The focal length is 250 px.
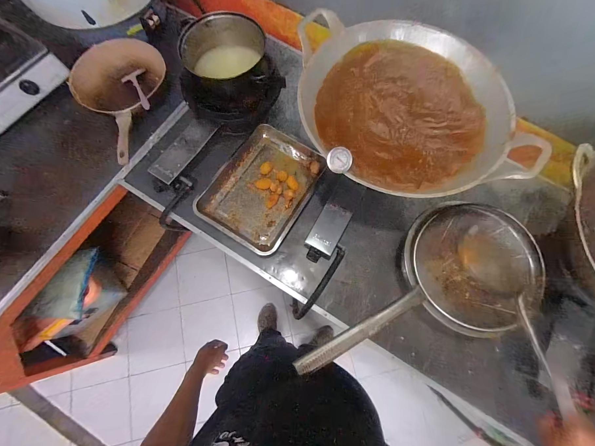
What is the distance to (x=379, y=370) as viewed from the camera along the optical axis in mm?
1452

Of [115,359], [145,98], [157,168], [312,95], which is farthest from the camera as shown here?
[115,359]

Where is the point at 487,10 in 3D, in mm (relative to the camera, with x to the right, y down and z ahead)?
(585, -655, 773)

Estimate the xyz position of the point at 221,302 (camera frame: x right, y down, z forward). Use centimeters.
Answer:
(-44.5, 46.8, 147.0)

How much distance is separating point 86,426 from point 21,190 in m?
1.230

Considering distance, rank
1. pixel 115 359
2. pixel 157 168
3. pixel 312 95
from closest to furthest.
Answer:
pixel 312 95 < pixel 157 168 < pixel 115 359

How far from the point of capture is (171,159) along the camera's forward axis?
0.746 metres

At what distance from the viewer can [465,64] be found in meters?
0.668

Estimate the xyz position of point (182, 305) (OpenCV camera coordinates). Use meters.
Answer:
(-0.654, 0.472, 1.435)

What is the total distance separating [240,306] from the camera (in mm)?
1462

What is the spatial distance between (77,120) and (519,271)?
1.604 m

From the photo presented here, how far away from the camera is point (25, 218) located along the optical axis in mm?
806

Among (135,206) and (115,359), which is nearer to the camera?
(135,206)

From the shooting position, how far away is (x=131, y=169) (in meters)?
0.806

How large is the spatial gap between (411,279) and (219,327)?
1.179m

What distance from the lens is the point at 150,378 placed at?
55.40 inches

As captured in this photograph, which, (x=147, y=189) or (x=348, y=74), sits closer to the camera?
(x=348, y=74)

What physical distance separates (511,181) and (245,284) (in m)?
1.311

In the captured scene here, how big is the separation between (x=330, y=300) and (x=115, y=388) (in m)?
1.392

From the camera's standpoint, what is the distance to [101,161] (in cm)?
113.2

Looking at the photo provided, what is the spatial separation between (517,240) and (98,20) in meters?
1.402

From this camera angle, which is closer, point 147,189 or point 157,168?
point 157,168

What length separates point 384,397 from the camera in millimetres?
1447
